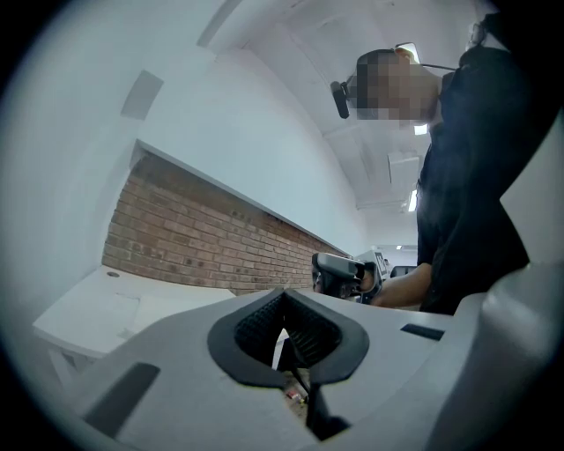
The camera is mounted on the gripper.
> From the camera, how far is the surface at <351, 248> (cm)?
About 275.9 cm
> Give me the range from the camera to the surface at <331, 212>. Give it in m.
About 1.967 m
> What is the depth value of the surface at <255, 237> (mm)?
About 1097 mm
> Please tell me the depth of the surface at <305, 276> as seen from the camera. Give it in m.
About 1.593 m
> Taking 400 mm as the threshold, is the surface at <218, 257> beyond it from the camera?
Yes
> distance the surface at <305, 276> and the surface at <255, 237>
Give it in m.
About 0.908 m
